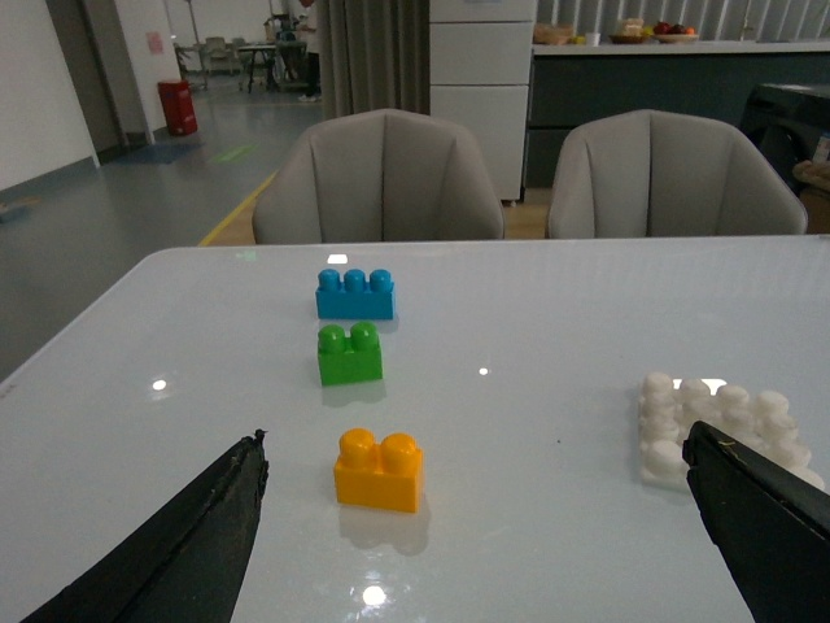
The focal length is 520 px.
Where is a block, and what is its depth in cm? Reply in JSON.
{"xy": [379, 470], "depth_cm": 38.3}
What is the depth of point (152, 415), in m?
0.510
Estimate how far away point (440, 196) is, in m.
1.020
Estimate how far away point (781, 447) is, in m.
0.412
